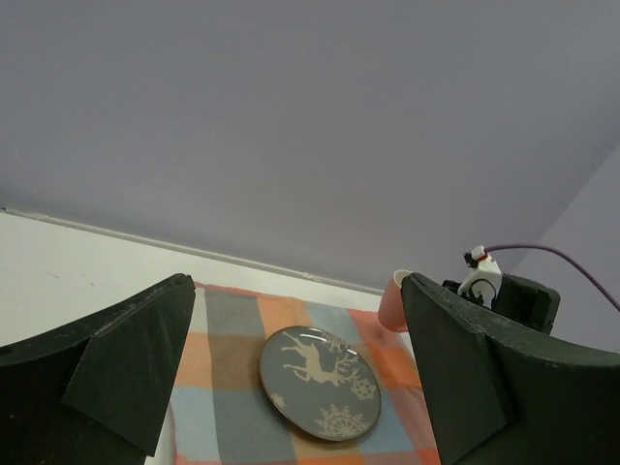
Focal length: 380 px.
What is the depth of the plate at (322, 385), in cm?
59.1
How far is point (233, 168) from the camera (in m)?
0.709
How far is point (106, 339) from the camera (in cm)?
8.8
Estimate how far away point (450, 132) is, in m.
0.757
